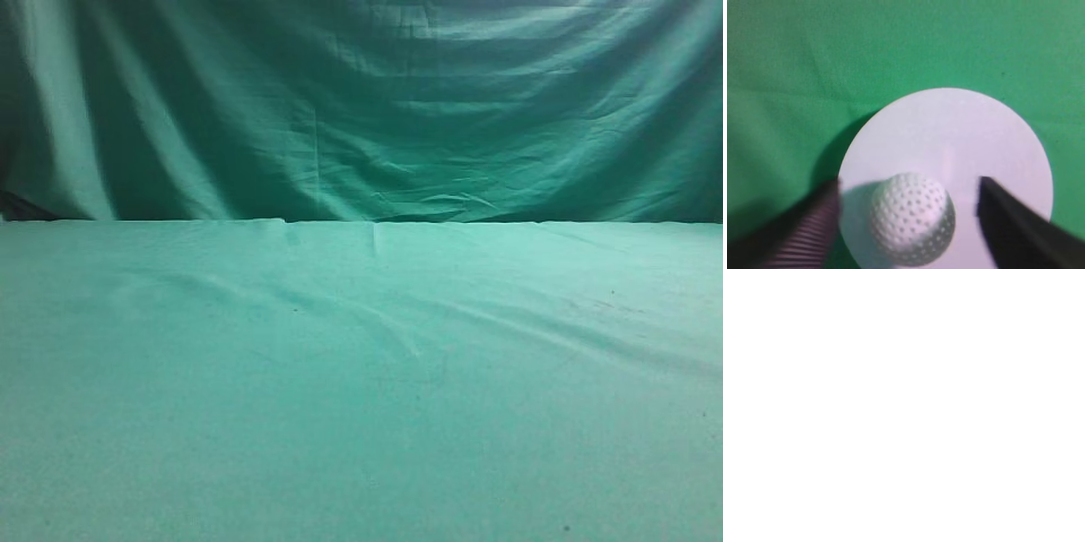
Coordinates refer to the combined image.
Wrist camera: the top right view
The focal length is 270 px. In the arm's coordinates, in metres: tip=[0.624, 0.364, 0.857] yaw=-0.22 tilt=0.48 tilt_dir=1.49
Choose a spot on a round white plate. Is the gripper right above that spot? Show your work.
Round white plate: pixel (962, 129)
Going straight down, the gripper lands at: (916, 185)
Gap right in the picture ≈ 0.027 m
Gap up in the picture ≈ 0.034 m
Picture right, in the arm's axes = (cos(yaw), sin(yaw)) = (cos(-0.22), sin(-0.22)) = (0.976, -0.218)
Picture up, in the arm's axes = (-sin(yaw), cos(yaw)) = (0.218, 0.976)
Move = gap right × picture right + gap up × picture up = 0.027 × (0.976, -0.218) + 0.034 × (0.218, 0.976) = (0.034, 0.027) m
Goal = tip + move = (0.624, 0.364) + (0.034, 0.027) = (0.658, 0.391) m
Length of the move = √(0.034² + 0.027²) = 0.043 m
Lined up (within 0.02 m)? 0.043 ≥ 0.02, so no
